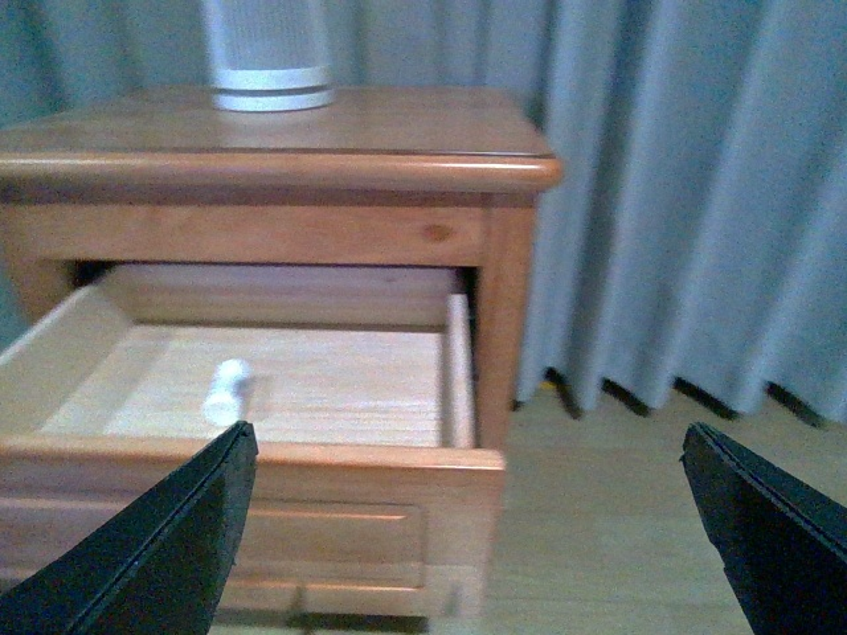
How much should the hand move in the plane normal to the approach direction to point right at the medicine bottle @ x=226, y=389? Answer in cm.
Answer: Left: 17.1 cm, down: 19.4 cm
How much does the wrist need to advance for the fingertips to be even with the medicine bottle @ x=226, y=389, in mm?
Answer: Approx. 271 mm
